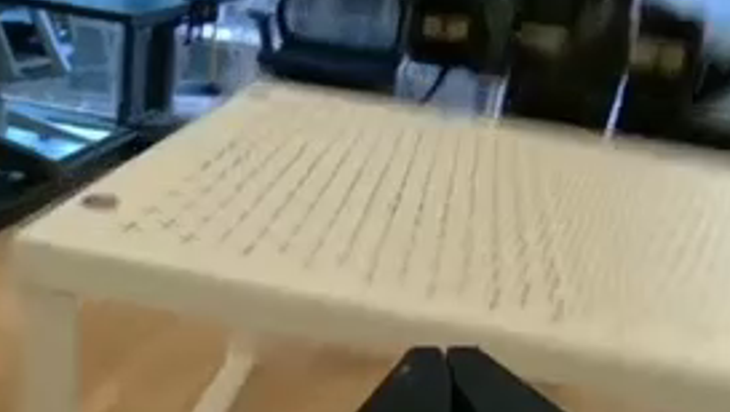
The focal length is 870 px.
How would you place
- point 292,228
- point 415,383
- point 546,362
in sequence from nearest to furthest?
point 415,383
point 546,362
point 292,228

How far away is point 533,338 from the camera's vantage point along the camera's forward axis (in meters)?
0.205

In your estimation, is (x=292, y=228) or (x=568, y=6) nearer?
(x=292, y=228)

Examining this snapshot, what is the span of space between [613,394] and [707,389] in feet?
0.070

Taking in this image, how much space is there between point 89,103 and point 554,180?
3.372m

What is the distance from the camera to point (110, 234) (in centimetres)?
22.4

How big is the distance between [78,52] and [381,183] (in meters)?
3.374

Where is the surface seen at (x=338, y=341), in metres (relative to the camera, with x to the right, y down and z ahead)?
(-0.007, 0.034, 0.214)

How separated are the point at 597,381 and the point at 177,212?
0.122 meters

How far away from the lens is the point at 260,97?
394mm

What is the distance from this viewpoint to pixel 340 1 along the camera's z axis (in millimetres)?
3544

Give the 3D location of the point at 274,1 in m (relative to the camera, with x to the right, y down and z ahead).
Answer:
(-0.378, -0.845, 3.614)

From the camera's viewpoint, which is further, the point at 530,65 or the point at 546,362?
the point at 530,65

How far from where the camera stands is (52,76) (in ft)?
10.712

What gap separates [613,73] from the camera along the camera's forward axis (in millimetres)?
561

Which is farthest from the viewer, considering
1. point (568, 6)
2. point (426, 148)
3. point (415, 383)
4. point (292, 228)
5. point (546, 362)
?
point (568, 6)

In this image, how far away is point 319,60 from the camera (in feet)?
10.901

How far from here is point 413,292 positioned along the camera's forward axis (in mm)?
217

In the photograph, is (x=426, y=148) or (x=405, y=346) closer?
(x=405, y=346)

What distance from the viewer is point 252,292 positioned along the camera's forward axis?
212mm

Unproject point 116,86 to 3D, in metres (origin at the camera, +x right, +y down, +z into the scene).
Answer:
(-0.992, -0.472, 3.455)

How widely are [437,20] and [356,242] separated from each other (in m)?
0.372

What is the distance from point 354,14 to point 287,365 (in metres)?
3.185
